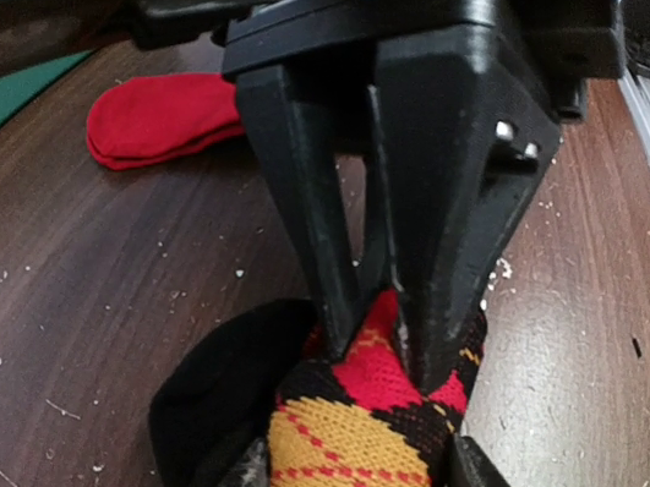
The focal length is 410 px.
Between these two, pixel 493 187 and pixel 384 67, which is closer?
pixel 384 67

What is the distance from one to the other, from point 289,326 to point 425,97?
8.3 centimetres

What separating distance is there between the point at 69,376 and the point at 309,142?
0.13 metres

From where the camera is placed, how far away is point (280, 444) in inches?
3.14

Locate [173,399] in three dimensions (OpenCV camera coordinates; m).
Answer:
(-0.045, 0.045, 0.109)

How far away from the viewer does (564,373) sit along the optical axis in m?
0.13

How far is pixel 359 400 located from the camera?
84 mm

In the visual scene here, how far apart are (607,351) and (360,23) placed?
14.9 cm

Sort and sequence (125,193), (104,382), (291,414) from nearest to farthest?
(291,414)
(104,382)
(125,193)

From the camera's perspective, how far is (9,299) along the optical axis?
6.07 inches

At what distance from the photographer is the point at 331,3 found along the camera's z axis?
0.07 meters

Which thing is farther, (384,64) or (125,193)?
(125,193)

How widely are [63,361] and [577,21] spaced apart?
191 mm

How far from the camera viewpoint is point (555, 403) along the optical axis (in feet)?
0.40

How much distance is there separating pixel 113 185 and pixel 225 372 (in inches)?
5.31

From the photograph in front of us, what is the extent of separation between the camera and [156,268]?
0.536ft

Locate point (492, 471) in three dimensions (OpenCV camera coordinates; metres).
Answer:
(0.033, 0.047, 0.070)

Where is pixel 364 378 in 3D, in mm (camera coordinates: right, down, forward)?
(8, 30, 88)

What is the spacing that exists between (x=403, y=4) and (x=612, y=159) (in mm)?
214

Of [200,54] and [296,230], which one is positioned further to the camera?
[200,54]

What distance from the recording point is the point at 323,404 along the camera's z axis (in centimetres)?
8.3

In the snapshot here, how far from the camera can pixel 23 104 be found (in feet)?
0.83

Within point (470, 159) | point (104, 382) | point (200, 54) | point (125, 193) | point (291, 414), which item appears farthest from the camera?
point (200, 54)
